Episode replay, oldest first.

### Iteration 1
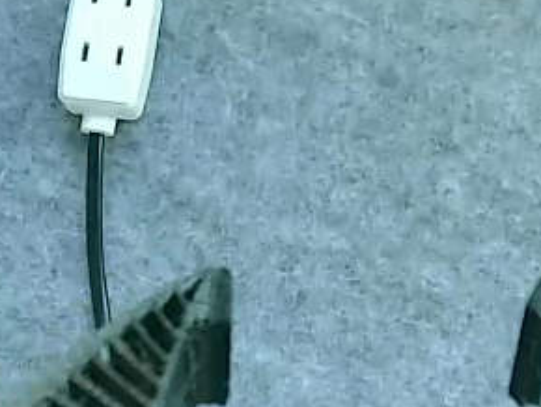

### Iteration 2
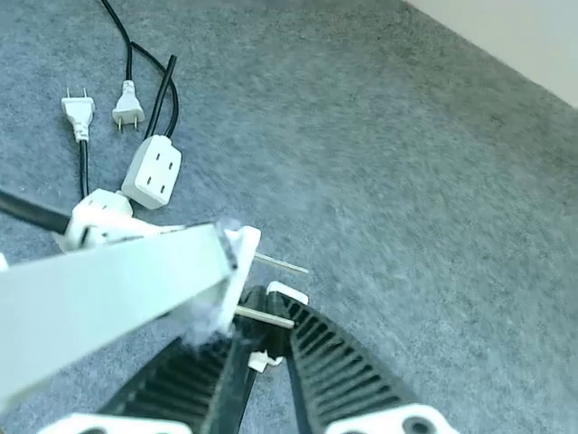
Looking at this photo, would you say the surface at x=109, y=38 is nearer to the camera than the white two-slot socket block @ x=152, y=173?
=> No
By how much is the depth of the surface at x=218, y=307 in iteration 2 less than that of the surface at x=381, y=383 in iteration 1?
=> 18.2 centimeters
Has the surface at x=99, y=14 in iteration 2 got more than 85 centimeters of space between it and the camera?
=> No
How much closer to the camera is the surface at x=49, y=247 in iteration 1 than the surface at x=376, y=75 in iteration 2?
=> 9.9 centimeters
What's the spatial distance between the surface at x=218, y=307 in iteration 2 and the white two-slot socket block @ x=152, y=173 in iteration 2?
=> Around 22.0 centimeters
